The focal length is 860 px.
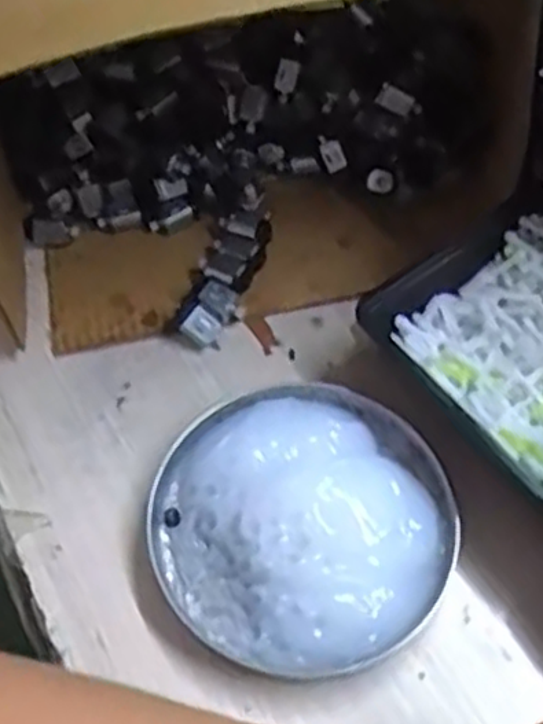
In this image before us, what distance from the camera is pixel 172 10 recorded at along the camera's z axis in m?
0.34

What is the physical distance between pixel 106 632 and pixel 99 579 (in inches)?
0.99

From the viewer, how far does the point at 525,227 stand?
47.7 cm

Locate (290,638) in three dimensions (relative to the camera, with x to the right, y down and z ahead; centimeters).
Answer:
(0.9, 12.3, 40.2)

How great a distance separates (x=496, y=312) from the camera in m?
0.47

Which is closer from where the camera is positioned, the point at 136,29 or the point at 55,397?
the point at 136,29

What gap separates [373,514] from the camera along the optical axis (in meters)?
0.41

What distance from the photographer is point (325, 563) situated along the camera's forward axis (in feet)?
1.32

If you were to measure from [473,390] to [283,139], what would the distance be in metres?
0.22

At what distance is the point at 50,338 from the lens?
50.5cm

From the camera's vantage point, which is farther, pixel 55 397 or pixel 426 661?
pixel 55 397

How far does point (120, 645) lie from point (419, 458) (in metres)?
0.17

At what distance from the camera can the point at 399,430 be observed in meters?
0.46

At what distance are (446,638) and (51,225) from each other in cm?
33.0

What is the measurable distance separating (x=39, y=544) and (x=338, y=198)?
28.4 centimetres

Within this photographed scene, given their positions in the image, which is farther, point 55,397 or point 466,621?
point 55,397

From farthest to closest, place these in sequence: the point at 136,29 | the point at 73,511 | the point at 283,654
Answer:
the point at 73,511, the point at 283,654, the point at 136,29

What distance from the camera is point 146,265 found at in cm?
53.4

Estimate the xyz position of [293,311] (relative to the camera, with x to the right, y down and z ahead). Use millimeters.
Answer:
(13, -31, 519)

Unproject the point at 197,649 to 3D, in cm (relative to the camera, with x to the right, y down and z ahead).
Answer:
(-3.4, 13.1, 41.2)

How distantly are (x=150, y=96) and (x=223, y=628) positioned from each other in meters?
0.32

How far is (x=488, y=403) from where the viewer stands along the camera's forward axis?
0.45 metres

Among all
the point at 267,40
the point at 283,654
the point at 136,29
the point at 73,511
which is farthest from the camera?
the point at 267,40
